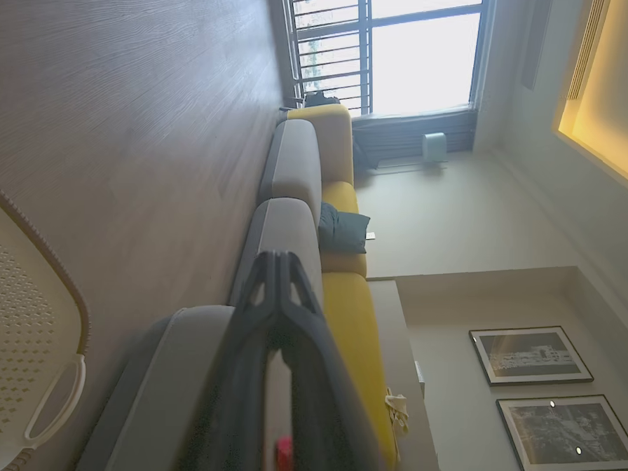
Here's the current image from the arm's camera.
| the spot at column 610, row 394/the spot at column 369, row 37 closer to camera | The spot at column 610, row 394. |
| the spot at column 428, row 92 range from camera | 365 cm. |
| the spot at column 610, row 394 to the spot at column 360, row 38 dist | 336 cm. |
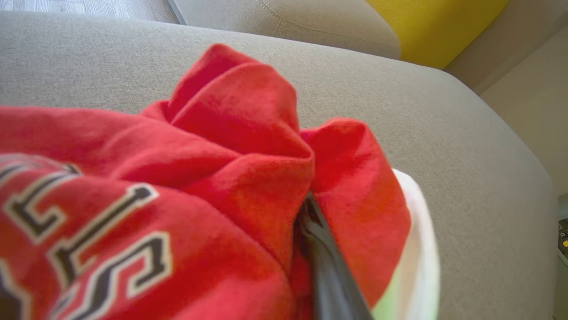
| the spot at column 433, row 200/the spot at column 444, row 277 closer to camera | The spot at column 444, row 277. |
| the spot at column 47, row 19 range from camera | 18 cm. |
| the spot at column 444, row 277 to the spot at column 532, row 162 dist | 44 cm. |
